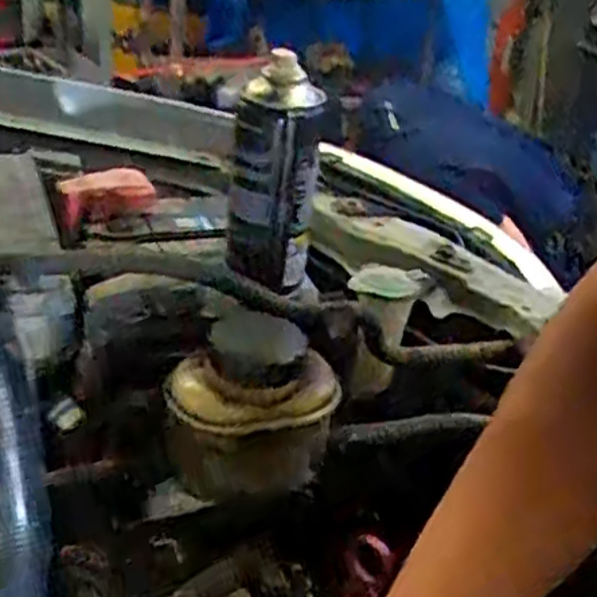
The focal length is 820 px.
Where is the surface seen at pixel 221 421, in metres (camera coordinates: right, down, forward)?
(-0.051, 0.082, 0.546)

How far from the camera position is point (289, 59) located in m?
0.61

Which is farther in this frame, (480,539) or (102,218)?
(102,218)

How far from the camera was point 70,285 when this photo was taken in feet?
1.91

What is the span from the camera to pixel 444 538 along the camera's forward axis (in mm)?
413

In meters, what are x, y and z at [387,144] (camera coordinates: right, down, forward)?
(0.209, -0.360, 1.931)

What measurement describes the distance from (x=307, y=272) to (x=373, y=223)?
0.18 m

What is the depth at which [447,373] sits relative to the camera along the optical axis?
2.379 ft

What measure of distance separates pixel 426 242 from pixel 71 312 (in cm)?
36.5

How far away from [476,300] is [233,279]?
0.806 feet

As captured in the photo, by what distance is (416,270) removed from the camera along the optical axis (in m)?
0.74

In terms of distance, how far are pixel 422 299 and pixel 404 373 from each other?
0.08 meters

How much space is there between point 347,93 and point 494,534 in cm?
224.7

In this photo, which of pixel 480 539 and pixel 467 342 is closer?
pixel 480 539

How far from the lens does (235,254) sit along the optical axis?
2.107 ft

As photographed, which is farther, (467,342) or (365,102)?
(365,102)

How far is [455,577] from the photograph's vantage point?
0.40 meters

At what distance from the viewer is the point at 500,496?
1.355ft

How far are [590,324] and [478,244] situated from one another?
15.37 inches

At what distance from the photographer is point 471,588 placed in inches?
15.45

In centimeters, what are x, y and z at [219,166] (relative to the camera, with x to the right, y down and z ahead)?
(-8.6, -14.5, 89.6)

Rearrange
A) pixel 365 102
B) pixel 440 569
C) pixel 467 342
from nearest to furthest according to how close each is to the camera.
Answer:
pixel 440 569 → pixel 467 342 → pixel 365 102

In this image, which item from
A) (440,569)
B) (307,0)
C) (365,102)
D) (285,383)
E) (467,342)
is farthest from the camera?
(307,0)
